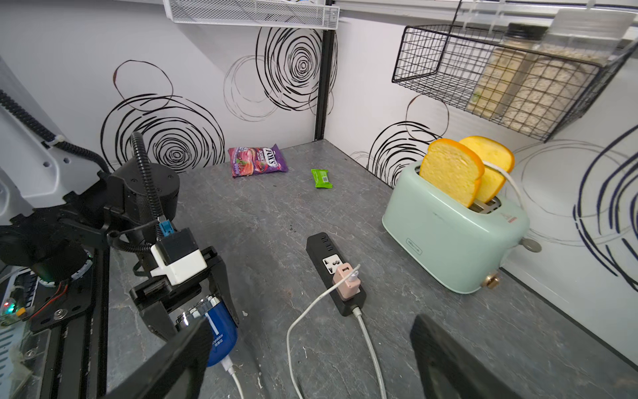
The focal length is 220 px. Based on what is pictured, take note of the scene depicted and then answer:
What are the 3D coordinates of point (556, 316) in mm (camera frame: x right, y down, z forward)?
(468, 210, 427)

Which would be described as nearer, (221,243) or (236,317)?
(236,317)

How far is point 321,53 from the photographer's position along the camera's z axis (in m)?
0.80

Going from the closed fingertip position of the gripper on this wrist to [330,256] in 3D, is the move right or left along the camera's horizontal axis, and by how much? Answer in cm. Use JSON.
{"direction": "right", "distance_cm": 3.5}

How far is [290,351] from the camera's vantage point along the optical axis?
1.137ft

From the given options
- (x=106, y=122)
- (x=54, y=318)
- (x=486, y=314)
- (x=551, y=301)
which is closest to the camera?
(x=54, y=318)

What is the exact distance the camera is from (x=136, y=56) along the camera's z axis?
53.9 centimetres

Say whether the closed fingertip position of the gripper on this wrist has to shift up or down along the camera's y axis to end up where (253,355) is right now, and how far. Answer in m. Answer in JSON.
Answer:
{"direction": "down", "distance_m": 0.170}

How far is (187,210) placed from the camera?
21.64 inches

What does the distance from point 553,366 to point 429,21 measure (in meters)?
0.67

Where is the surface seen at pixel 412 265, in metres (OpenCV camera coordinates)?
(0.218, 0.136, 0.486)

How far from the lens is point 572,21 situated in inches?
9.72

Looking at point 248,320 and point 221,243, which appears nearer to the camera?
point 248,320

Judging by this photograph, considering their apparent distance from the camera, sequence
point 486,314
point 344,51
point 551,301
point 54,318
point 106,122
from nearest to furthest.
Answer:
1. point 54,318
2. point 486,314
3. point 551,301
4. point 106,122
5. point 344,51

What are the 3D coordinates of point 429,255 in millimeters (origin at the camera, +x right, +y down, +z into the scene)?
(232, 105, 442)

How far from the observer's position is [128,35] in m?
0.51

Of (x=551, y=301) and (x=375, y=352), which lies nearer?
(x=375, y=352)

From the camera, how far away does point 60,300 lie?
0.36 m

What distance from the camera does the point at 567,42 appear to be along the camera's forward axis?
0.836 ft

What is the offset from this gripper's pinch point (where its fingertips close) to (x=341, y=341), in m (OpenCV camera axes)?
(0.047, 0.166, 0.267)

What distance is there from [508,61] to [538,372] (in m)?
0.44

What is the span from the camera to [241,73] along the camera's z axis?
0.69 meters

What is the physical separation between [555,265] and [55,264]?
91.4 cm

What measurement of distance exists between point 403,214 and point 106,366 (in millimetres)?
548

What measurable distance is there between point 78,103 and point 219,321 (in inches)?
24.05

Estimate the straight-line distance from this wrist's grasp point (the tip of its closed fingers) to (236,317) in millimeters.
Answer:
242

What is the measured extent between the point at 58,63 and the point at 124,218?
1.509 feet
